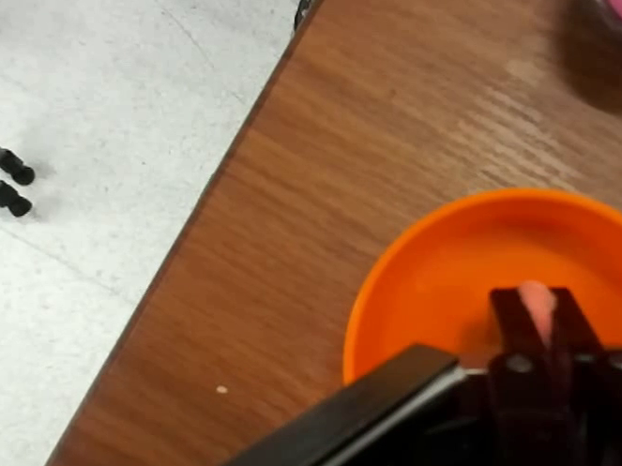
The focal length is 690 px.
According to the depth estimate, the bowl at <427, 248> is 19 centimeters from the camera.
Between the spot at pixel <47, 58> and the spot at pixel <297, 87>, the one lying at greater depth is the spot at pixel <47, 58>.
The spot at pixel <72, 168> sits 107 centimeters from the camera.
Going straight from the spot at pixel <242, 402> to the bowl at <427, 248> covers 7 centimeters.
